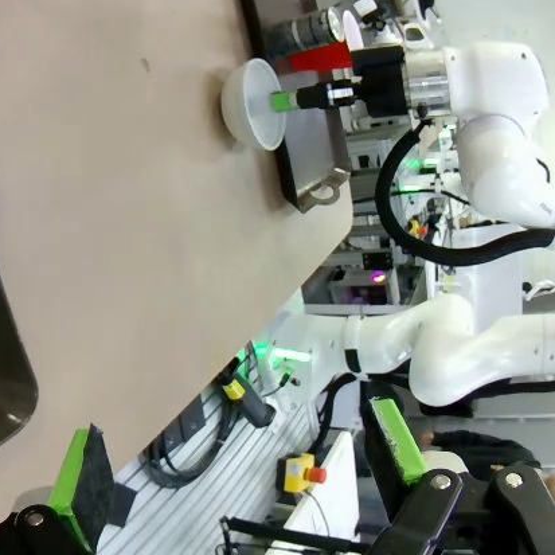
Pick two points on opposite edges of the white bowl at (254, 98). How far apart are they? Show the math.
Physical size ≈ 10.6 cm
Edge pixels: (244, 63), (260, 148)
Size in the image = √((260 − 244)² + (148 − 63)²) = 86 px
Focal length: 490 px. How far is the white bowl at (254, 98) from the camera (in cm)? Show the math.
Distance = focal length × physical size / size in the image = 490 × 10.6 / 86 = 60.4 cm
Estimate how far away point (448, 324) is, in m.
0.774
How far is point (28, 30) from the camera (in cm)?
35.2
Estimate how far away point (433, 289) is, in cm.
219.4
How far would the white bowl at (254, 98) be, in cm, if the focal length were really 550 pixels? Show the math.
Distance = focal length × physical size / size in the image = 550 × 10.6 / 86 = 67.8 cm
